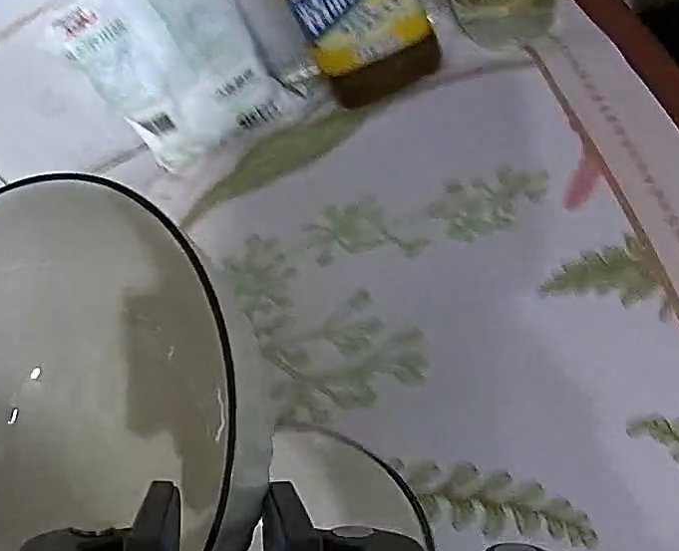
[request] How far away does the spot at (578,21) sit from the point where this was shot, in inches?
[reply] 17 in
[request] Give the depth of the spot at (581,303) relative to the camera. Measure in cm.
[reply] 33 cm
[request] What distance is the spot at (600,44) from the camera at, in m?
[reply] 0.42 m
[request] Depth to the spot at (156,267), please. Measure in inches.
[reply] 6 in
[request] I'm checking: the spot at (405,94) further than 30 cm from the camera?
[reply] yes
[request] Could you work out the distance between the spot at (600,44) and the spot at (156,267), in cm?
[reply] 36 cm
